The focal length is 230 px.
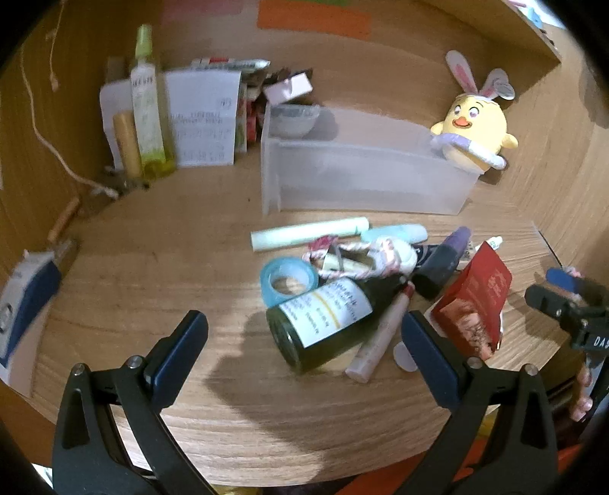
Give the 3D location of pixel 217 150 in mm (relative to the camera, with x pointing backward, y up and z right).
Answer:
(-290, 133, -120)

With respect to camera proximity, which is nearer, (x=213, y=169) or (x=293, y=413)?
(x=293, y=413)

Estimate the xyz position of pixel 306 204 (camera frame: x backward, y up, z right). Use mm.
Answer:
(-232, 42, 3)

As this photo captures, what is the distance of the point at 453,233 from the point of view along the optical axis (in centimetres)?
18.6

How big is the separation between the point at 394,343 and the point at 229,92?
31.4cm

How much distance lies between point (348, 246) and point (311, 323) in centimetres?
8.6

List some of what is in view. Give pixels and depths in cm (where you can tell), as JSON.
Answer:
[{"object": "clear plastic bin", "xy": [365, 178]}, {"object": "blue tape roll", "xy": [289, 279], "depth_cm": 17.5}, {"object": "wooden desk", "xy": [152, 266], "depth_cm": 17.0}, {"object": "small bowl", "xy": [295, 119], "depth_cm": 30.4}, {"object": "mint tube", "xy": [308, 232], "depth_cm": 20.0}, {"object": "tall green spray bottle", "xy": [149, 114], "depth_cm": 20.7}]

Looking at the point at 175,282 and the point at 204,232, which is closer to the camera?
the point at 175,282

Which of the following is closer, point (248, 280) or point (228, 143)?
point (248, 280)

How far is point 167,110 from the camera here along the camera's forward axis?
0.232 metres

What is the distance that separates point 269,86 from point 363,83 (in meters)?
0.197

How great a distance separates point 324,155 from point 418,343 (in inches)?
6.39

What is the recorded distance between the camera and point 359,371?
0.378 ft

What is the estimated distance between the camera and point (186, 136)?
27.1 cm

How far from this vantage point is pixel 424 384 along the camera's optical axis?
12.1cm

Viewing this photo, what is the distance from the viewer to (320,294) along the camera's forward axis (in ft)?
0.398

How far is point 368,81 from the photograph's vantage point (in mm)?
367

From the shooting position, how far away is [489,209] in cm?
30.1
